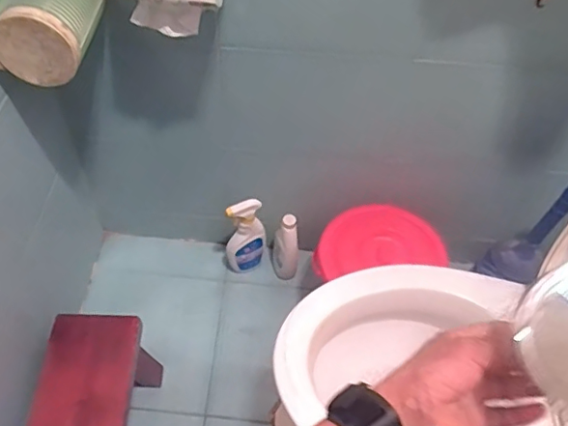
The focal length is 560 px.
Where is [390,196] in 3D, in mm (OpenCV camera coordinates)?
(253, -39, 1345)

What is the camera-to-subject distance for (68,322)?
1.066 m

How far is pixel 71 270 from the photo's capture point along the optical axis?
126.7 centimetres

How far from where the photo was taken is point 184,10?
0.831 metres

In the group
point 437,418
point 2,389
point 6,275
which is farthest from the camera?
point 6,275

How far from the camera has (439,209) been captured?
134.9 centimetres

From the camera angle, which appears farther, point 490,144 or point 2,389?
point 490,144

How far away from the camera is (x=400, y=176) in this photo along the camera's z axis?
4.295 feet

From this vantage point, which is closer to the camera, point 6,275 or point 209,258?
point 6,275

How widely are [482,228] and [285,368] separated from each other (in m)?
0.682

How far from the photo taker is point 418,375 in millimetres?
374

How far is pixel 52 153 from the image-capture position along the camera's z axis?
1145 millimetres

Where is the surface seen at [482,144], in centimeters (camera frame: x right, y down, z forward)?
(41.7, -14.5, 120.7)

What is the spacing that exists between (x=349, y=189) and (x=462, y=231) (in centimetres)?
28.4

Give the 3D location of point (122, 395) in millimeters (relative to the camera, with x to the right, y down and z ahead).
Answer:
(-302, 341, 1017)

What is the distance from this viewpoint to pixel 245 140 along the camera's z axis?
1.237 meters

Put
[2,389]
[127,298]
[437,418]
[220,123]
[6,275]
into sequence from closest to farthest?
1. [437,418]
2. [2,389]
3. [6,275]
4. [220,123]
5. [127,298]

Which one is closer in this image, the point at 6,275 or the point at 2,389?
the point at 2,389

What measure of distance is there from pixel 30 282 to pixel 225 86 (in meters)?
0.561

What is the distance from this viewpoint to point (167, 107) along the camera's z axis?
1.134m

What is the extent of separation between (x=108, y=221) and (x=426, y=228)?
78.8cm

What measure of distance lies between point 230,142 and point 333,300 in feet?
1.551

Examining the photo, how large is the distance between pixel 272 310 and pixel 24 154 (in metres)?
0.666
